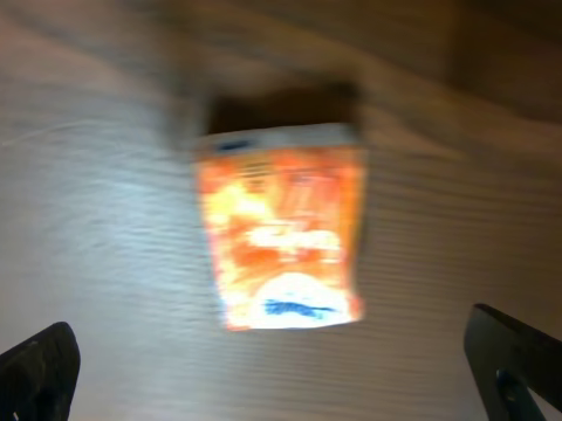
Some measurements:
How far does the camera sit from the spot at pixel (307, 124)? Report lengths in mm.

About 137 millimetres

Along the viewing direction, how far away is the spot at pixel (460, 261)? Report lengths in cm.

About 17.7 centimetres

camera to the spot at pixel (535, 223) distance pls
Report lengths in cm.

About 17.2 centimetres

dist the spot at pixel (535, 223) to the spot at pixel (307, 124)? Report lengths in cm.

About 11.5 centimetres

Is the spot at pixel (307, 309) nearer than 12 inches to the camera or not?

Yes

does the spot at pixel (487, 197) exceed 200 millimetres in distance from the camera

No

